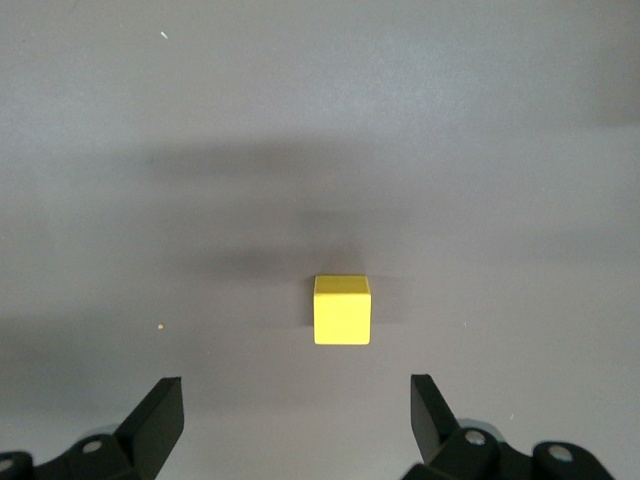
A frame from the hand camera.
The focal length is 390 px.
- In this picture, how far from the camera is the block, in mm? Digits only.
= 339
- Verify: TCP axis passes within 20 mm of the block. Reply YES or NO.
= NO
